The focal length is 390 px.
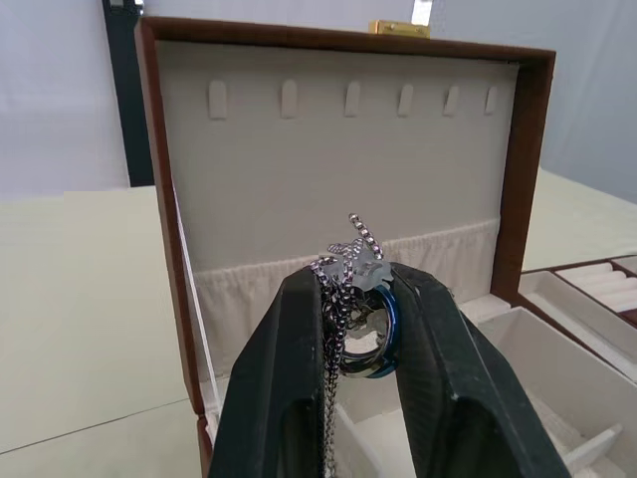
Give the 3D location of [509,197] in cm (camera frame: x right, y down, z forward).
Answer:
(12.9, -2.8, 26.4)

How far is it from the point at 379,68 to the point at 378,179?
0.06 meters

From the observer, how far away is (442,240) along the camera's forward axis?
0.813ft

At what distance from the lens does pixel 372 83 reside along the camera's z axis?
194 millimetres

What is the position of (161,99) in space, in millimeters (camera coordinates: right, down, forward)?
(-55, -49, 138)

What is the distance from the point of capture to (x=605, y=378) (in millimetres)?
223

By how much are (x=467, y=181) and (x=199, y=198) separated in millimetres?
165

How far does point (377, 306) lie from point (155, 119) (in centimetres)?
10.3

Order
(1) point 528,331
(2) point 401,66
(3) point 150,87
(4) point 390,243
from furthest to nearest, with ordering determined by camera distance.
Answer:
1. (1) point 528,331
2. (4) point 390,243
3. (2) point 401,66
4. (3) point 150,87

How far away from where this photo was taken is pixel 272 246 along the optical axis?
0.20 meters

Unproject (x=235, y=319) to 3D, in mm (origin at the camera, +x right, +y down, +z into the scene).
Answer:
(-42, 41, 198)

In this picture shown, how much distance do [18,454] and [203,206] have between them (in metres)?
0.18

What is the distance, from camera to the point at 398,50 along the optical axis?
0.19m

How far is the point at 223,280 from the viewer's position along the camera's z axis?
0.19 meters

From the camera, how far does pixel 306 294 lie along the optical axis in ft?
0.26

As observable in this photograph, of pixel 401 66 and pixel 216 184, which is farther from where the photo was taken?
pixel 401 66

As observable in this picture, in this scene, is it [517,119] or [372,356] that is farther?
[517,119]

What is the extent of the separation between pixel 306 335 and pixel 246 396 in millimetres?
14

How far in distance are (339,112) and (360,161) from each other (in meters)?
0.03

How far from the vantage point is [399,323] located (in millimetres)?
83

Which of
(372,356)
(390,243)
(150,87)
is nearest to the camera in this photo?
(372,356)

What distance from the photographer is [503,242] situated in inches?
10.74

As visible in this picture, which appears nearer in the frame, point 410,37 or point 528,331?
point 410,37
